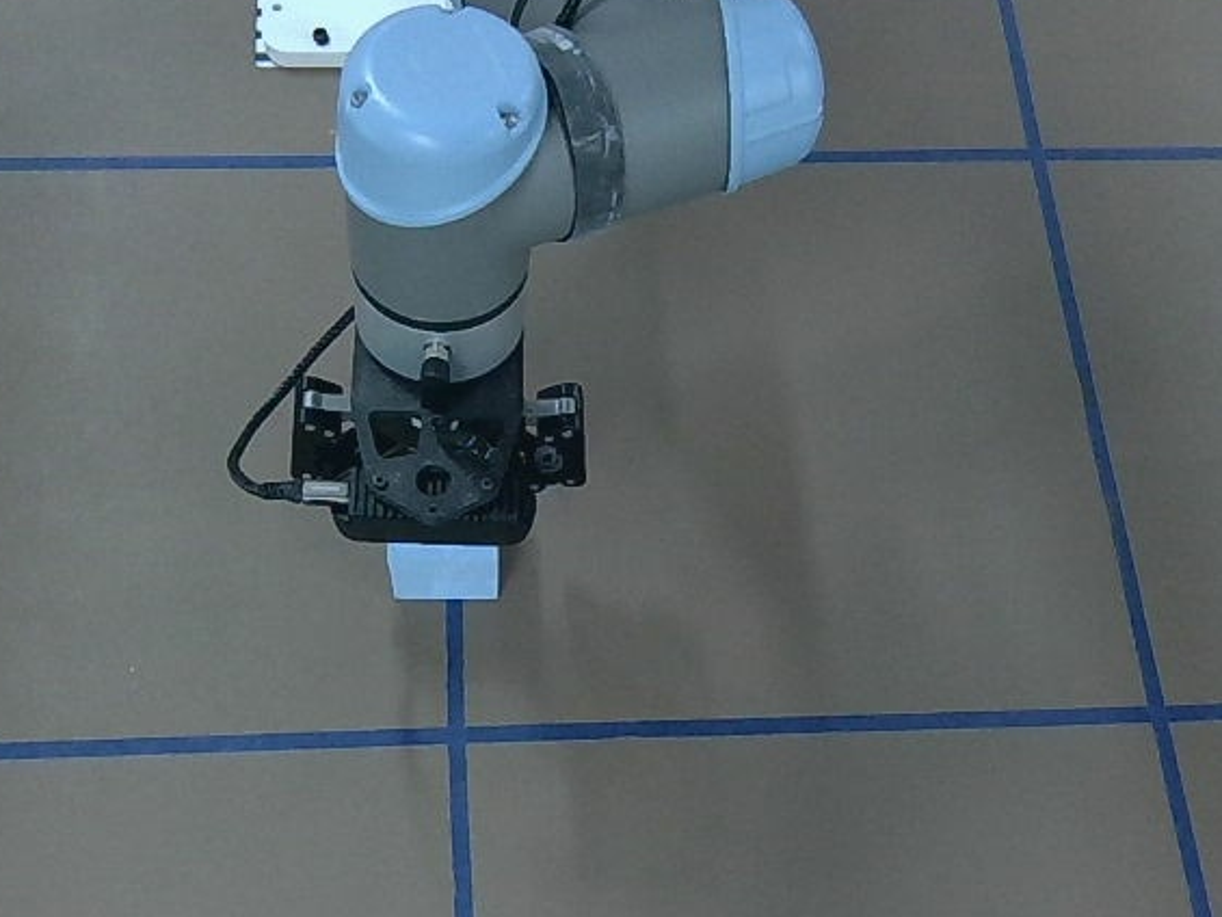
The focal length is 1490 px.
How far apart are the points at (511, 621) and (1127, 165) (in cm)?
54.1
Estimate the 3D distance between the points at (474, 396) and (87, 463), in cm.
34.1
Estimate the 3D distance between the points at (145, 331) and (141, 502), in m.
0.119
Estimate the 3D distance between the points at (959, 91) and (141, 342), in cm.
58.4
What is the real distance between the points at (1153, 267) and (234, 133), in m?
0.620
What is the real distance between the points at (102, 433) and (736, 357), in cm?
39.3
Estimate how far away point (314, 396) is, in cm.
72.6
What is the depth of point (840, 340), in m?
0.958
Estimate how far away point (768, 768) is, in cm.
83.5
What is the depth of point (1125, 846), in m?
0.826
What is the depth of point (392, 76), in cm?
53.0
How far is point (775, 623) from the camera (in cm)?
87.5
